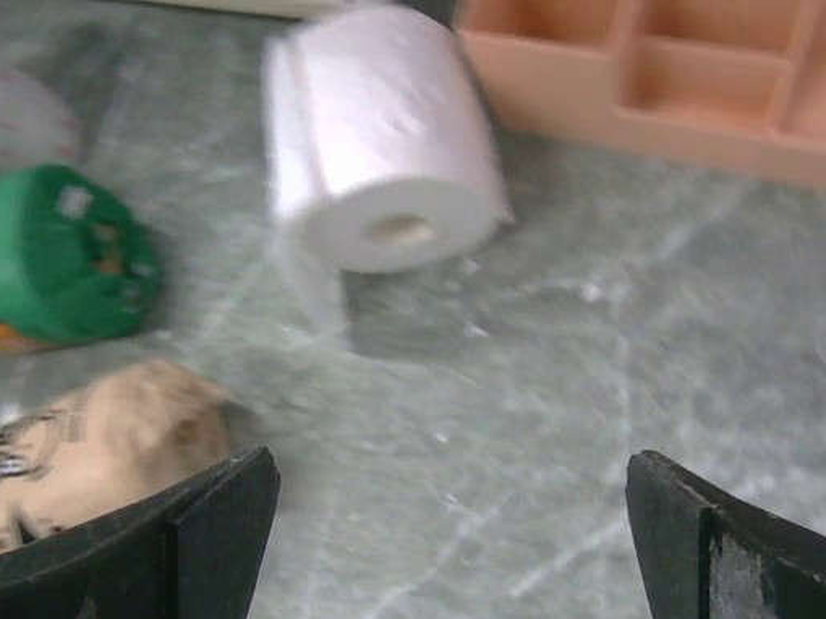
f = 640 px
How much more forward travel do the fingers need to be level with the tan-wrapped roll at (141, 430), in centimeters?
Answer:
Looking down the gripper's axis, the fingertips are behind the tan-wrapped roll at (141, 430) by 11.0 centimeters.
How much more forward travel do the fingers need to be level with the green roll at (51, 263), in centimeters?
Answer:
Looking down the gripper's axis, the fingertips are behind the green roll at (51, 263) by 21.7 centimeters.
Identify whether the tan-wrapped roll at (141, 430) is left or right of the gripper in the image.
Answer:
Relative to the gripper, the tan-wrapped roll at (141, 430) is on the left.
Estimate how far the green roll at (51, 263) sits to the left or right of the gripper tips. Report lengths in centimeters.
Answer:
The side-to-side move that centers the gripper on the green roll at (51, 263) is 25.6 centimeters to the left.
